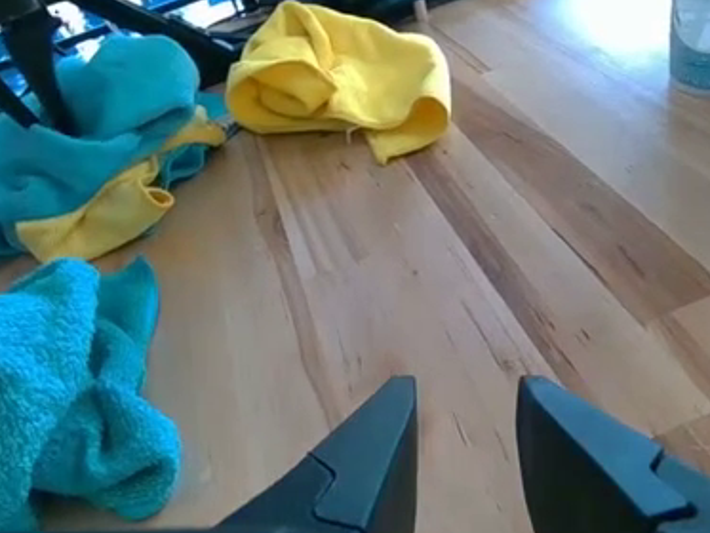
In this photo, of pixel (40, 518) and pixel (693, 509), the more distant one is pixel (40, 518).
In this photo, of pixel (640, 429) and pixel (177, 50), the more distant one is pixel (177, 50).
In this photo, of pixel (402, 417) and pixel (360, 65), the more distant one is pixel (360, 65).
The direct distance between pixel (40, 518) and pixel (693, 509) works out to 28 cm.
Pixel (619, 465) is at a depth of 7 cm.
